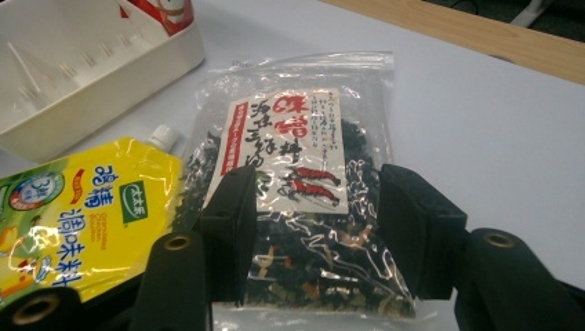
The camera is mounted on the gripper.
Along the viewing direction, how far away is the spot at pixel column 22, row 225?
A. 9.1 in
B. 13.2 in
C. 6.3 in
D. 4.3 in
A
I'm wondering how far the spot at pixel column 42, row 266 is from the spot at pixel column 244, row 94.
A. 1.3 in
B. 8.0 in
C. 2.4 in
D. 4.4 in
B
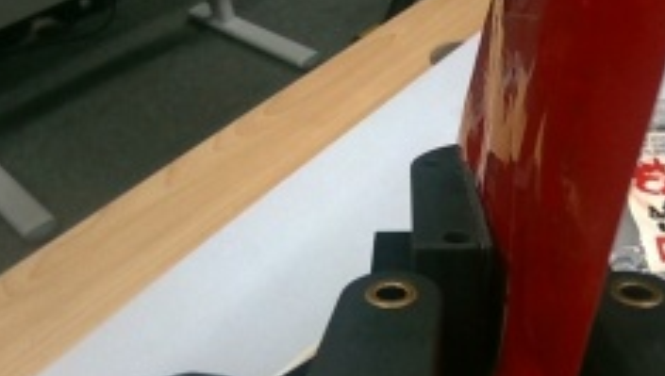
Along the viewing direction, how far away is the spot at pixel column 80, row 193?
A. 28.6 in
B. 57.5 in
B
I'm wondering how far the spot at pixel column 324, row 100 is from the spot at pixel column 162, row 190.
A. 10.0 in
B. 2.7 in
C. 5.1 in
C
